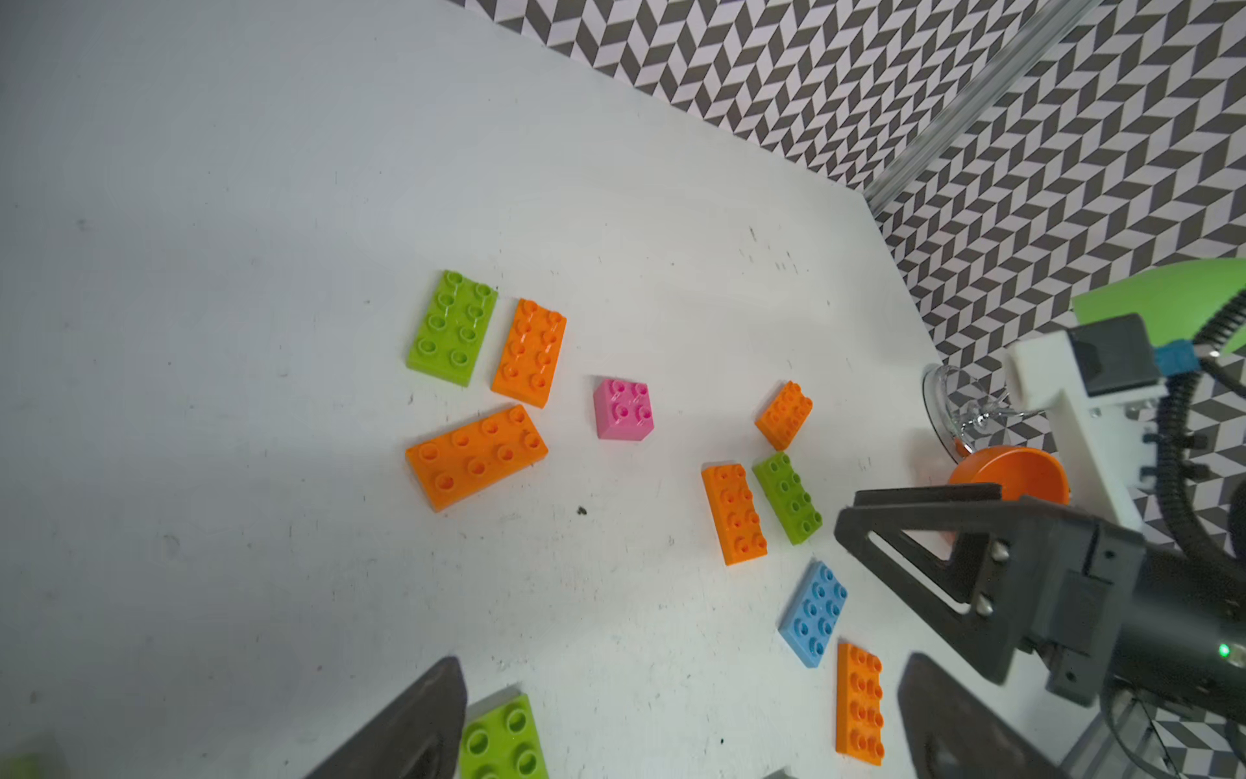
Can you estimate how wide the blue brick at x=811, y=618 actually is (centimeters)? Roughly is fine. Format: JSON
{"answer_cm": 3}
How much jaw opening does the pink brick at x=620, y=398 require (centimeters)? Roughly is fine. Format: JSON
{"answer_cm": 4}
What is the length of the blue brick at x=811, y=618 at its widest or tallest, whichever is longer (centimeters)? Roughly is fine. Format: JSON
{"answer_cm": 6}
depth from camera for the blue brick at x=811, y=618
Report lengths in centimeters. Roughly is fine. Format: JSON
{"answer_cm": 30}
